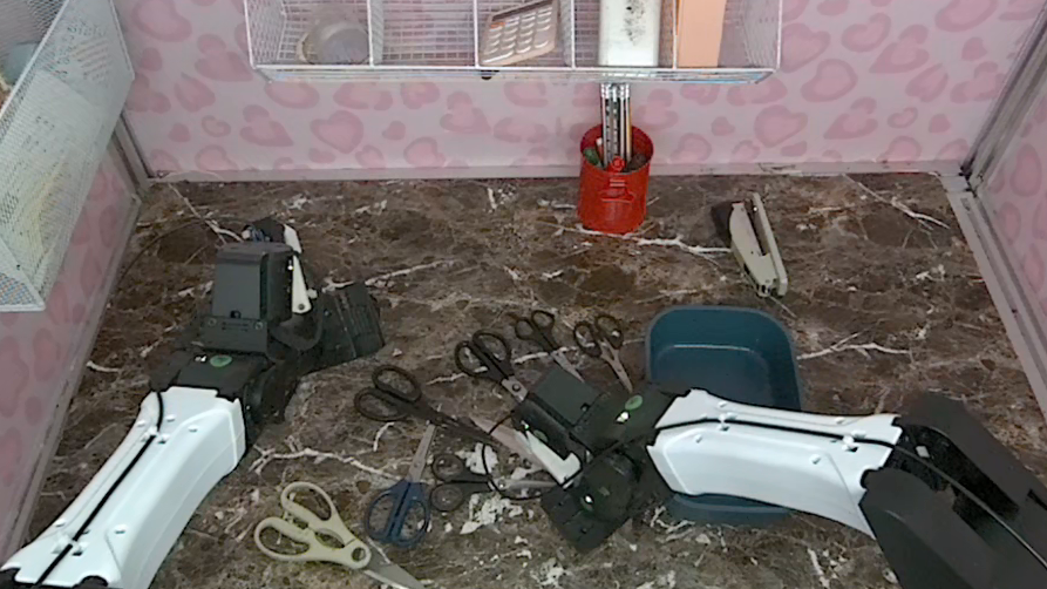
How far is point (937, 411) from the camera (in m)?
0.52
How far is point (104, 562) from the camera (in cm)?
45.9
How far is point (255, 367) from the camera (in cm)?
63.0
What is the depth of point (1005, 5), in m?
1.07
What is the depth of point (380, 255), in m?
1.15
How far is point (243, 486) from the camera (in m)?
0.94
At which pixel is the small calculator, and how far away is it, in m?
(529, 32), 0.952 m
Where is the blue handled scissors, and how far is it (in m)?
(400, 515), 0.911 m
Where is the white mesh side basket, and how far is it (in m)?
(2, 235), 0.742 m
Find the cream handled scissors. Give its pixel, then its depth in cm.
(312, 532), 90.2 cm
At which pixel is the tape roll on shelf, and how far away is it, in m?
(334, 40), 0.944 m
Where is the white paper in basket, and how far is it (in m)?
(24, 198), 0.840 m
